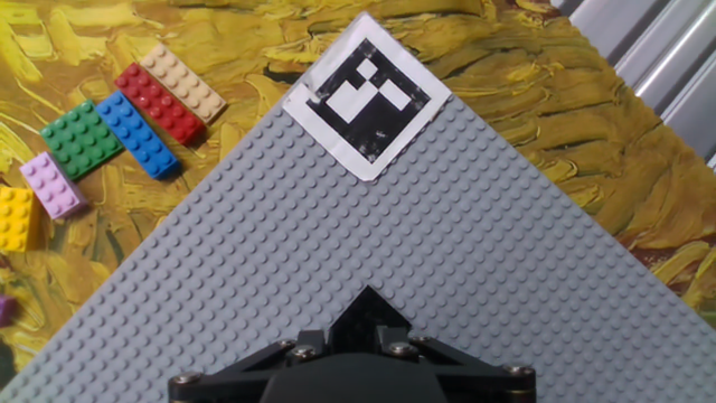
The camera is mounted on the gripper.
In the real world, how long is the blue brick (cm)? Round it. Answer: 5
will need to grip the black-and-white square marker, how wide is it
Give it in cm. Round it. Answer: 7
